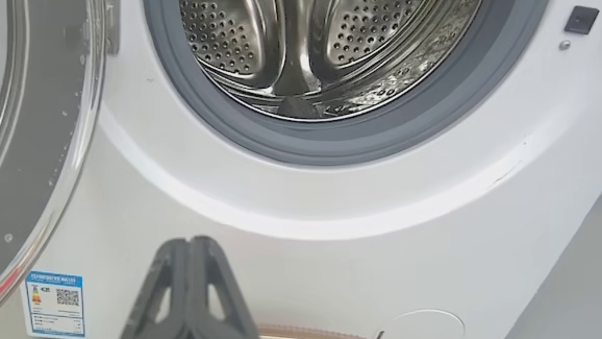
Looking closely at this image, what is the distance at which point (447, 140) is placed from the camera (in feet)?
1.774

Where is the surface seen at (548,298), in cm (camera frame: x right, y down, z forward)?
(42.6, 22.7, 94.4)

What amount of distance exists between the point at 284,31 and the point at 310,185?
1.281ft

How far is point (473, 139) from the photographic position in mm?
542

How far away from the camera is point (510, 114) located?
0.534 metres

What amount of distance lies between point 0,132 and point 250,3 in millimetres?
571

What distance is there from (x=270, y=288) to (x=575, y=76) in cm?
36.8

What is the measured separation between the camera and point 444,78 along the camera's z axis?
1.765 ft

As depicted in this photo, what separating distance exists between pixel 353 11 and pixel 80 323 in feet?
2.035

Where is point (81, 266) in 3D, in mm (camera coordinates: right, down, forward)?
(-249, 110, 547)

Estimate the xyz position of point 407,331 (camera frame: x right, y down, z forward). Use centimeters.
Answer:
(13.3, 20.3, 65.5)

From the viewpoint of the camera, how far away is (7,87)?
11.89 inches

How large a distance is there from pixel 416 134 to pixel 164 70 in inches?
9.95

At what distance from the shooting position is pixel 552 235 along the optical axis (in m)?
0.596

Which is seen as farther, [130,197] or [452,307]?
[452,307]

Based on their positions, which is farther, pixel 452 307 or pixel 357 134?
pixel 452 307

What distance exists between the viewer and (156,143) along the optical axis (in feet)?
1.647

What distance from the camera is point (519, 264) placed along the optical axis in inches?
24.13

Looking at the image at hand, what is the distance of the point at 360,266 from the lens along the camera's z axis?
588 millimetres
